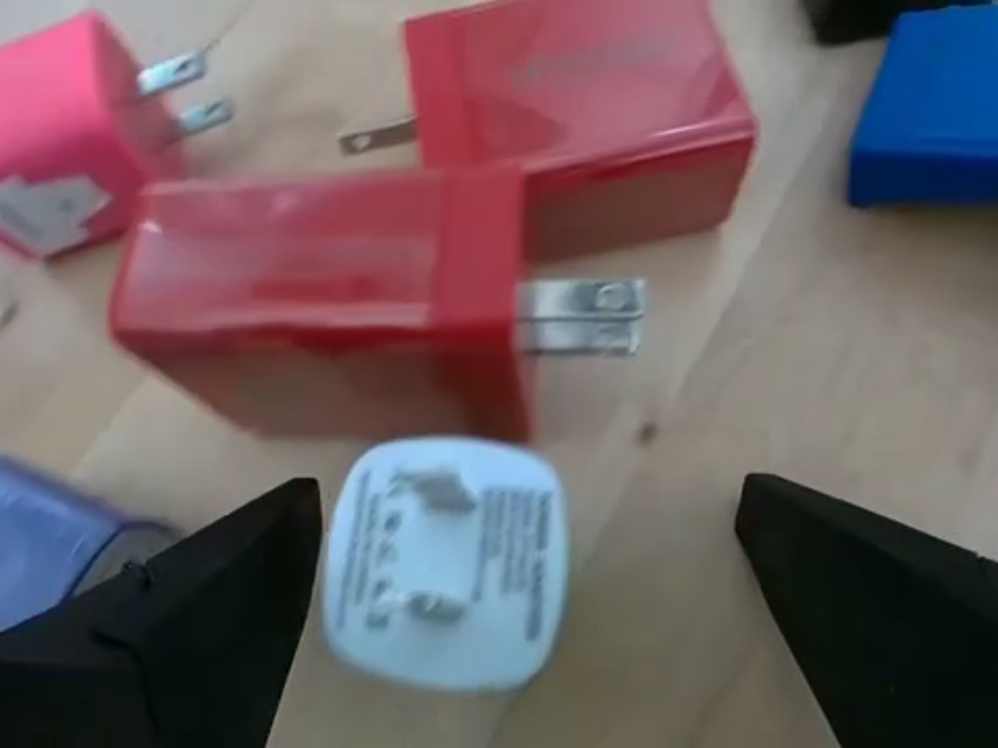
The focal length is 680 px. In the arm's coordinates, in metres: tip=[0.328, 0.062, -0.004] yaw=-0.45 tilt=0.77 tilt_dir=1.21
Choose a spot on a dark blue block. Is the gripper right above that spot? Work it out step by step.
Dark blue block: pixel (994, 111)
Going straight down, the gripper lands at: (529, 498)
Gap right in the image ≈ 0.078 m
Gap up in the image ≈ 0.058 m
Image right, in the arm's axes = (cos(yaw), sin(yaw)) = (cos(-0.45), sin(-0.45)) = (0.900, -0.435)
Image up, in the arm's axes = (-sin(yaw), cos(yaw)) = (0.435, 0.900)
Move = gap right * image right + gap up * image up = 0.078 * (0.900, -0.435) + 0.058 * (0.435, 0.900) = (0.095, 0.018) m
Target = tip + move = (0.328, 0.062) + (0.095, 0.018) = (0.423, 0.080) m
Length of the move = sqrt(0.095^2 + 0.018^2) = 0.097 m
Lined up (within 0.02 m)? 0.097 >= 0.02, so no
